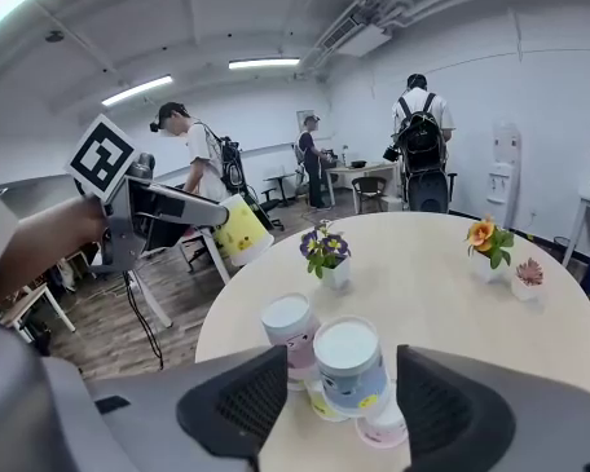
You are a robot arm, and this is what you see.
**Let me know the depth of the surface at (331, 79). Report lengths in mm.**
4089mm

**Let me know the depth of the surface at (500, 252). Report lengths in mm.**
250mm

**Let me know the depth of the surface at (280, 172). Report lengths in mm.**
4691mm

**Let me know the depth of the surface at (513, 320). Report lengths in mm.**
198mm

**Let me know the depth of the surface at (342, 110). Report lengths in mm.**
4098mm

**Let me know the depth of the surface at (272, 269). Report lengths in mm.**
626mm

